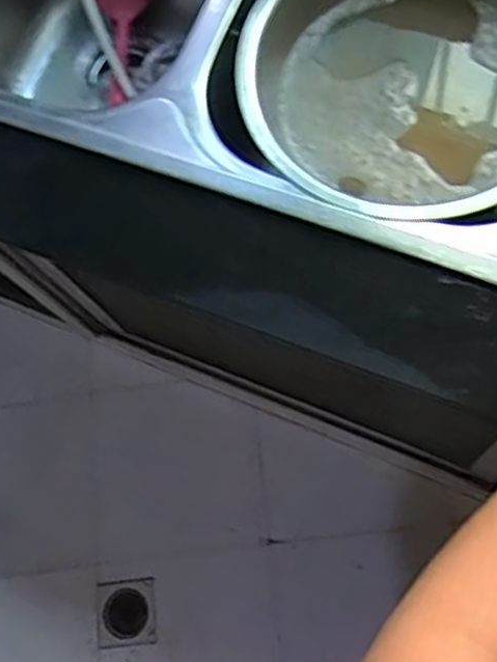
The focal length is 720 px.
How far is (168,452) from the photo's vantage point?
1.252 m

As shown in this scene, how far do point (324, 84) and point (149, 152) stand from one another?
192 mm

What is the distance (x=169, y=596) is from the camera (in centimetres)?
119.4

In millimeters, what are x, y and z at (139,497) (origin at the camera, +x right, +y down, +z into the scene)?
(-186, 282, 1234)

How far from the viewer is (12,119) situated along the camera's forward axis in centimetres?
65.0

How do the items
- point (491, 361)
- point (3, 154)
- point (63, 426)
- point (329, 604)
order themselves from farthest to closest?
point (63, 426)
point (329, 604)
point (3, 154)
point (491, 361)

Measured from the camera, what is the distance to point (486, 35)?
66.7 centimetres

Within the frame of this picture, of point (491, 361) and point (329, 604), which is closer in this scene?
point (491, 361)

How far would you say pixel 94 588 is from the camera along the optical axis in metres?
1.211

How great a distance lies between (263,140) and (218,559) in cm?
79.0

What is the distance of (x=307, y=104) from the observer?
0.685 meters

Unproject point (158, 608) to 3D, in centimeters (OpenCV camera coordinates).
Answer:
(-14.8, 45.4, 119.1)

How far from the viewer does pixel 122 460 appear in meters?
1.261

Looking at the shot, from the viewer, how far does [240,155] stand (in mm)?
627

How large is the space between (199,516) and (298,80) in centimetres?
76.9

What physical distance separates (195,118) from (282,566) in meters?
0.793

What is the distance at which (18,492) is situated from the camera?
1.277 m

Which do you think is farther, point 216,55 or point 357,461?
point 357,461

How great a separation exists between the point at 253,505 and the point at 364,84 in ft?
2.456

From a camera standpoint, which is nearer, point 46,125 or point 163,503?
point 46,125

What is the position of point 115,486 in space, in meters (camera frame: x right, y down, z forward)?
(-0.229, 0.266, 1.250)

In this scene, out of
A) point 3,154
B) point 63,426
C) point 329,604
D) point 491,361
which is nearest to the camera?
point 491,361

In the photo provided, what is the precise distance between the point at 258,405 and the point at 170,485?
0.202 m
